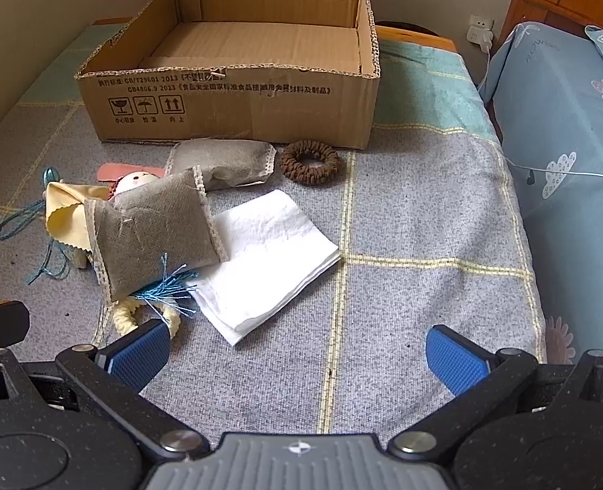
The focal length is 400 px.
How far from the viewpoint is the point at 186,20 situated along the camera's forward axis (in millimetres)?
452

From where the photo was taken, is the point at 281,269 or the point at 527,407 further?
the point at 281,269

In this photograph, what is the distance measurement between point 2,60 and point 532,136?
3.361 feet

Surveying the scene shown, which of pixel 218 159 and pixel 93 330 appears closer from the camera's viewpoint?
pixel 93 330

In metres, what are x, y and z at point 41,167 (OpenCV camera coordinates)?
(-0.249, -0.073, 0.318)

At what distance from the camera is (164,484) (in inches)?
1.82

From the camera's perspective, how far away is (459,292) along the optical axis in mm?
261

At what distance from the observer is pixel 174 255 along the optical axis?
23.9cm

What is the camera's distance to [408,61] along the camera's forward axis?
1.415ft

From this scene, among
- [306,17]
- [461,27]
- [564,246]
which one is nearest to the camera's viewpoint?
[306,17]

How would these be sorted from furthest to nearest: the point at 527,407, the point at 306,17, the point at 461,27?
1. the point at 461,27
2. the point at 306,17
3. the point at 527,407

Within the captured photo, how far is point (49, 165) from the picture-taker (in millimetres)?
319

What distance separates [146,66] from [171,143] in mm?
126

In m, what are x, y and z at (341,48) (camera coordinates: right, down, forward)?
(0.046, -0.224, 0.416)

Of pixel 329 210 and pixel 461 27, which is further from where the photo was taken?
pixel 461 27

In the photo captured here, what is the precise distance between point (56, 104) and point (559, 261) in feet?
2.762

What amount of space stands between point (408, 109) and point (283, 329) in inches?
10.14

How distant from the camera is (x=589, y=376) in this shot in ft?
0.230

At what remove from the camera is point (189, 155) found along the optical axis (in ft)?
0.993

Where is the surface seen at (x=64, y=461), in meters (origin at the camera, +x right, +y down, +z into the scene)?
(-0.036, 0.033, 0.046)

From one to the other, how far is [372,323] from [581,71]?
3.053 ft

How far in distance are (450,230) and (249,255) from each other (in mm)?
152

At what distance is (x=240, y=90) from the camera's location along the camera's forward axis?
0.285 metres
